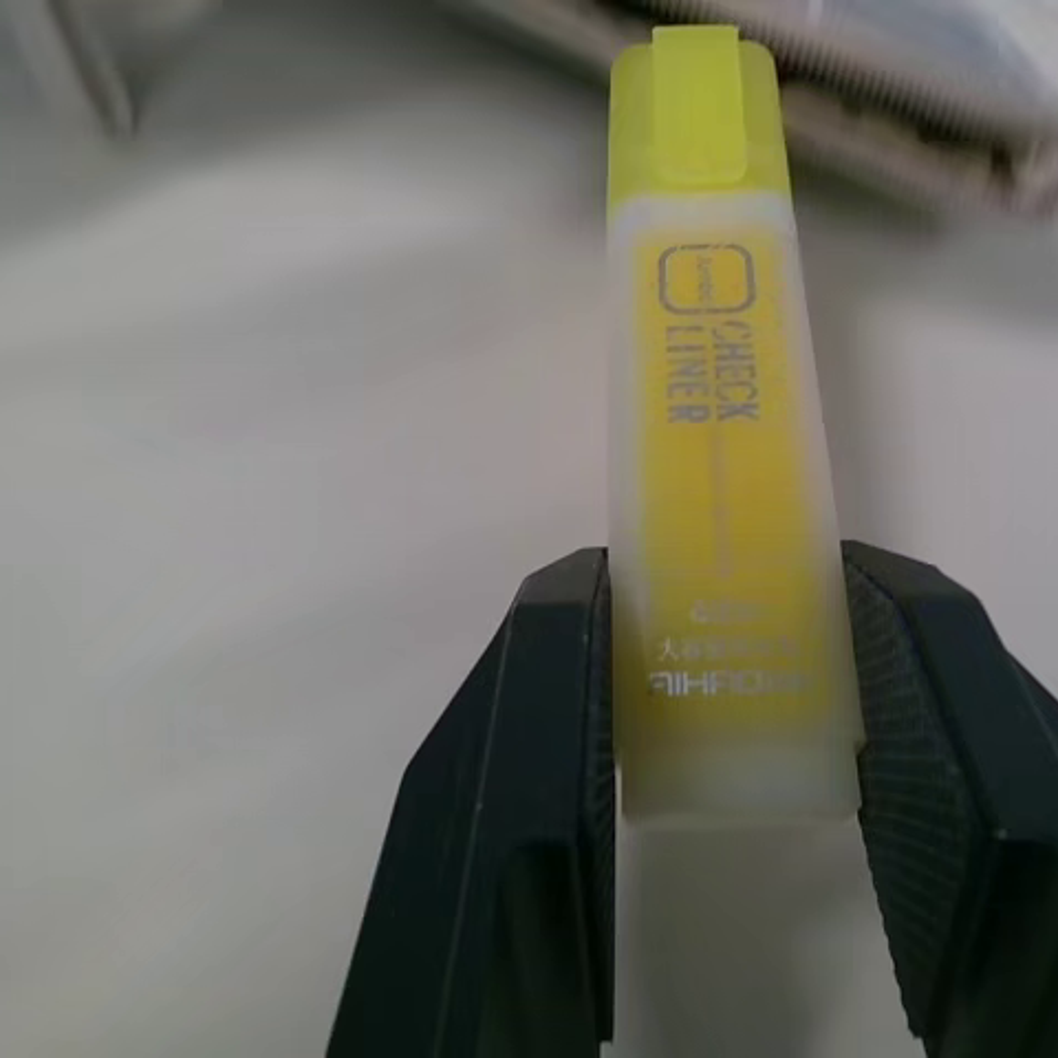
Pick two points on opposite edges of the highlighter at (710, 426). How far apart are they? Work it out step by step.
True span ≈ 2.3 cm
Edges: (609, 433), (820, 420)
Apparent span = √((820 − 609)² + (433 − 420)²) = 211 px
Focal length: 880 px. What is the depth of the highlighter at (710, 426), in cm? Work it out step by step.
Distance = focal length × true span ÷ apparent span = 880 × 2.3 ÷ 211 = 9.6 cm
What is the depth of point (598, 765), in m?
0.065
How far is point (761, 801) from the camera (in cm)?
7.8
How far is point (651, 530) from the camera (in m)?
0.088
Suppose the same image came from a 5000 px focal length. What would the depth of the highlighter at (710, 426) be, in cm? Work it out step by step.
Distance = focal length × true span ÷ apparent span = 5000 × 2.3 ÷ 211 = 54.5 cm
